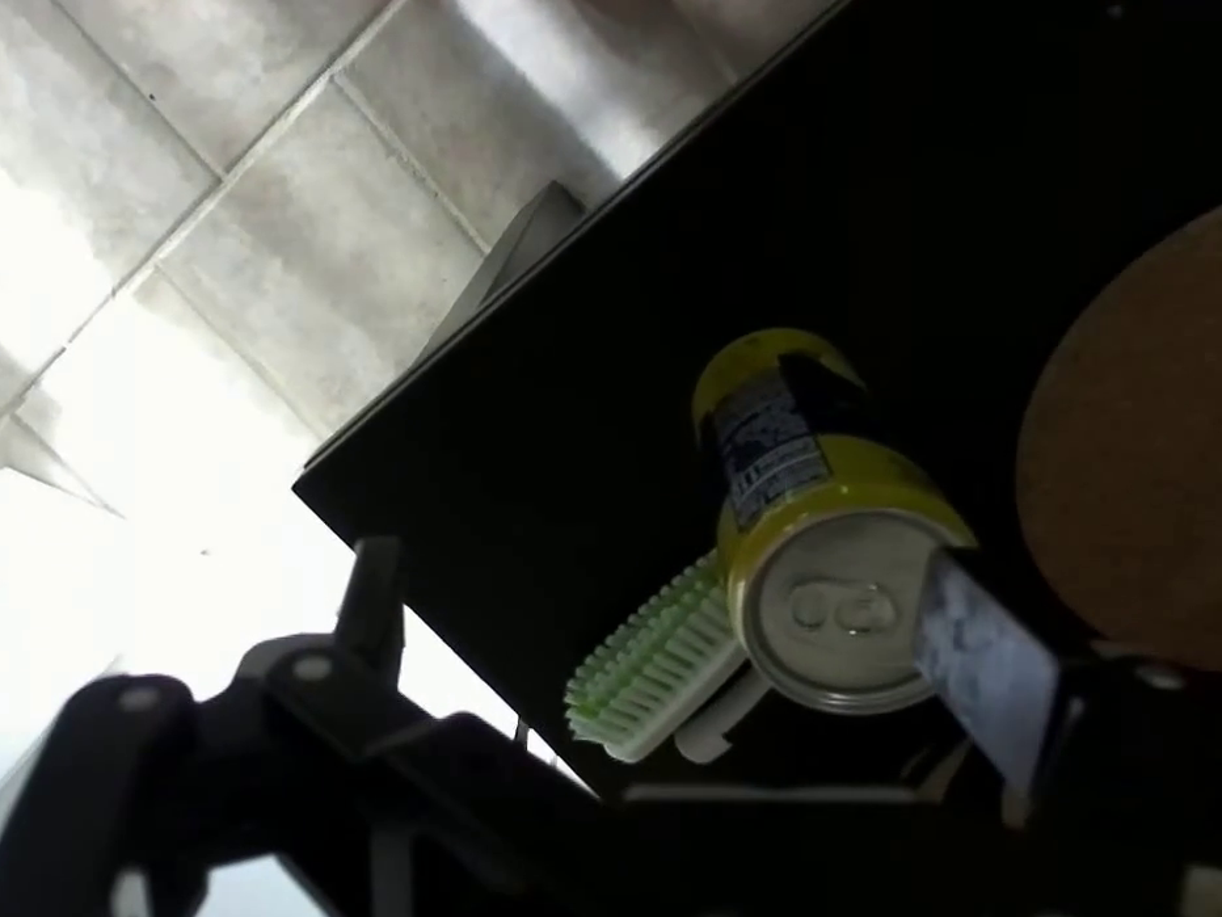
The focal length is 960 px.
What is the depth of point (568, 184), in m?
1.01
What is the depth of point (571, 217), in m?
0.95
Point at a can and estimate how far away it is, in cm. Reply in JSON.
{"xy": [834, 522], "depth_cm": 21.1}
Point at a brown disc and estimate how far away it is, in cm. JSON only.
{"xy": [1167, 421], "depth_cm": 32.0}
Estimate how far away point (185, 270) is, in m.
1.11
